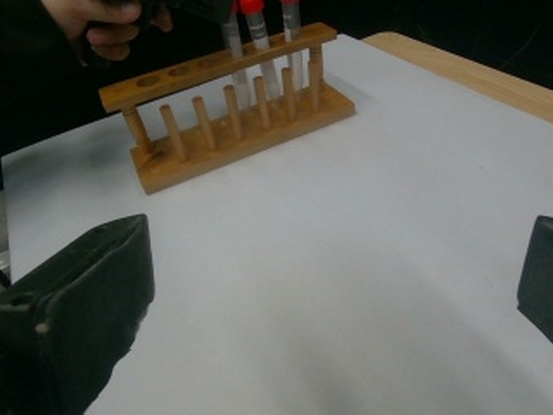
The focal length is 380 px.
So is the point at x=213, y=260 further from the camera than 150 mm, would you say? Reply YES or NO. -> YES
When you look at this picture and think about how far things are from the camera, which would you say is nearer, the point at x=132, y=367 or the point at x=215, y=239? -> point at x=132, y=367
How far does the camera sit from the point at x=279, y=360 in mm? -> 234
How far is the point at x=372, y=319 from where the picture was taken in mm? -> 245
closest to cam between the point at x=529, y=332 and the point at x=517, y=128? -> point at x=529, y=332
